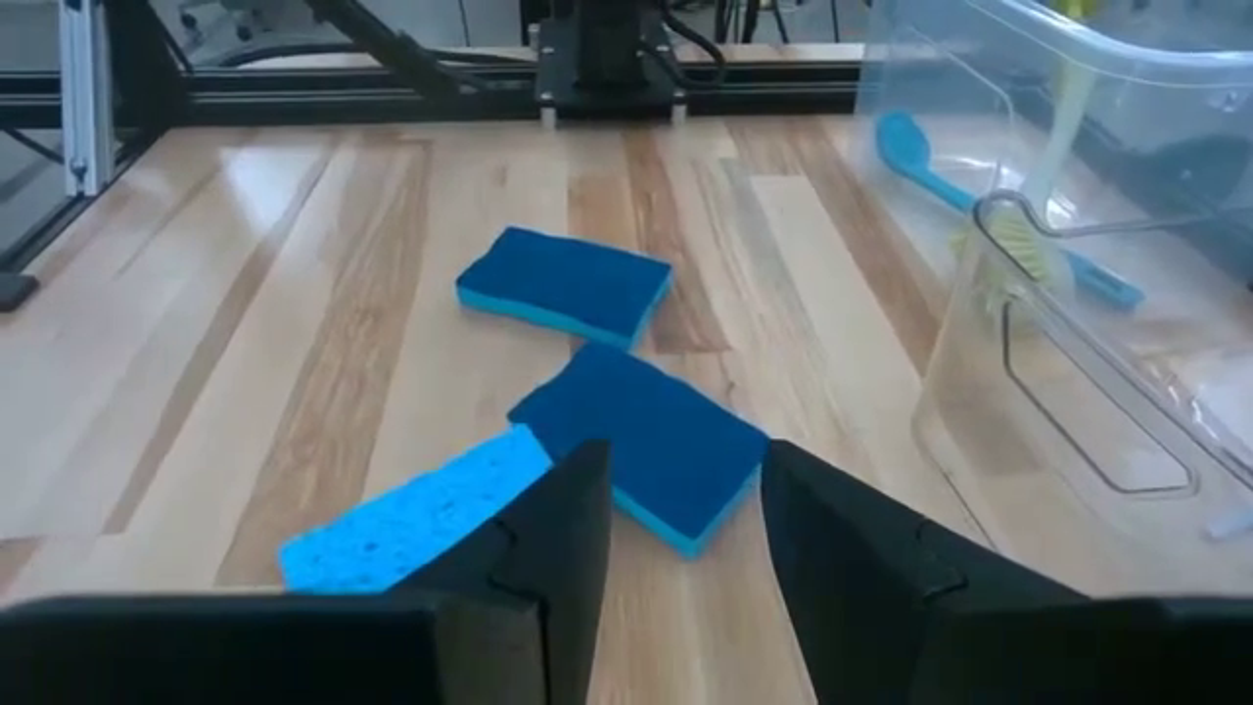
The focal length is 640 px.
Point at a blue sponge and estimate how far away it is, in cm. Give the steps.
Position in the image: (580, 286)
Endpoints: (478, 260), (654, 308)
Size in the image = √((654 − 478)² + (308 − 260)²) = 182 px
Real size ≈ 11.0 cm
Distance from the camera = focal length × real size / size in the image = 640 × 11.0 / 182 = 38.7 cm
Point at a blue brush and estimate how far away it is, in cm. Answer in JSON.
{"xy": [903, 145], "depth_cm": 44.0}
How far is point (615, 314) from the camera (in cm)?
35.1
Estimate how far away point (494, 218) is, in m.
0.439
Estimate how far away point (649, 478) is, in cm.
27.1
